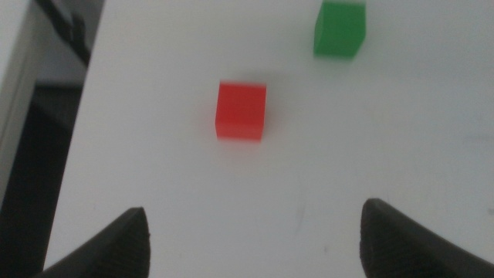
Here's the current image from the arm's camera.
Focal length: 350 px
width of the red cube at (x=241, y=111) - 1.9 inches
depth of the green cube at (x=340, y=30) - 15.1 inches
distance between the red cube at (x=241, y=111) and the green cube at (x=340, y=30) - 5.7 inches
